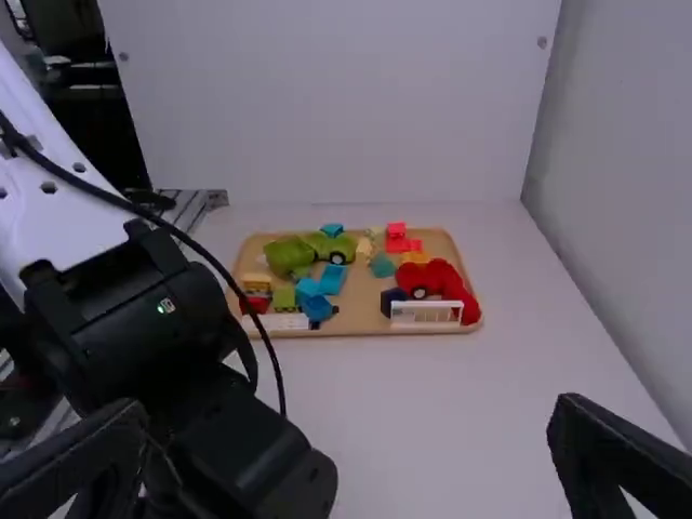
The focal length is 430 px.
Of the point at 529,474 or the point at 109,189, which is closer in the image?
the point at 109,189

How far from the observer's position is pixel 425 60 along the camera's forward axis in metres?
0.749

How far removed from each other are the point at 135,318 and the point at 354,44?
69.1cm

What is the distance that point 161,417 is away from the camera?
0.198m

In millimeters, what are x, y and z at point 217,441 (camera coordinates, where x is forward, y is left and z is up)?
(186, 57, -78)

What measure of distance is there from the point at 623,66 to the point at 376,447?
1.956 feet

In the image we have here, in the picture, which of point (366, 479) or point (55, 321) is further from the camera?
point (366, 479)

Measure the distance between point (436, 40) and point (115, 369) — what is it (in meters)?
0.744

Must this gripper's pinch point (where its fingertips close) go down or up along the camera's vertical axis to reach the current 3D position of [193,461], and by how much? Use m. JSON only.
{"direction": "down", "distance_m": 0.050}

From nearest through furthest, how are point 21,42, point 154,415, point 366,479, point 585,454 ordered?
point 585,454 → point 154,415 → point 366,479 → point 21,42

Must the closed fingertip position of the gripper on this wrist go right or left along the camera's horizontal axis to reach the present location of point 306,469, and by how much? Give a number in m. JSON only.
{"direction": "left", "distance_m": 0.020}

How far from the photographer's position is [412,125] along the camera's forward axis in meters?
0.816

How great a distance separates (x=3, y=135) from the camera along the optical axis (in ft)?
0.615

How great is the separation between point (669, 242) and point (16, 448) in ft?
2.428

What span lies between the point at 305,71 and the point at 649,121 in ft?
1.773

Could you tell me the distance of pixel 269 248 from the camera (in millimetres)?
694

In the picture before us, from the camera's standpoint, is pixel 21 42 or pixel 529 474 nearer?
pixel 529 474

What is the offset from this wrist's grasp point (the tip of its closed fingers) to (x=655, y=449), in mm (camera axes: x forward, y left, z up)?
(-29, -48, 6)

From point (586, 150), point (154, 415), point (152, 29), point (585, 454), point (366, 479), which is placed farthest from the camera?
point (152, 29)

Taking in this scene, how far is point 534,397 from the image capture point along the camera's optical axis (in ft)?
1.630

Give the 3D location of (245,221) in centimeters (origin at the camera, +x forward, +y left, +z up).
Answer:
(86.0, 20.5, 8.8)

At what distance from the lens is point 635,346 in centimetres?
55.3

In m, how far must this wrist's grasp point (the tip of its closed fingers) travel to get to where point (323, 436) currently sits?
0.399

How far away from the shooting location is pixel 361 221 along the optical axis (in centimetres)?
84.9

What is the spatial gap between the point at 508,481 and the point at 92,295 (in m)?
0.409

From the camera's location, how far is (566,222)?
29.12 inches

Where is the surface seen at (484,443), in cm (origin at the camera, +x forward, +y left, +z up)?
(44.9, -14.7, -19.1)
